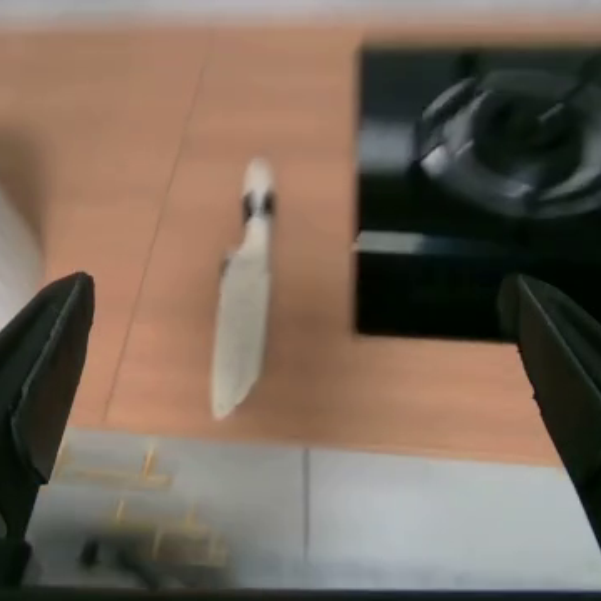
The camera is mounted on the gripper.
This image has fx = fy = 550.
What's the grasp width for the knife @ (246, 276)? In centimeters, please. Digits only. 3.9
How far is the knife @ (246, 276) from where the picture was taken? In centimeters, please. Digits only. 44.4
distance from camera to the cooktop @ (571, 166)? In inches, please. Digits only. 18.9
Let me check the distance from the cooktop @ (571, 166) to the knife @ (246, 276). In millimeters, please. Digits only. 307
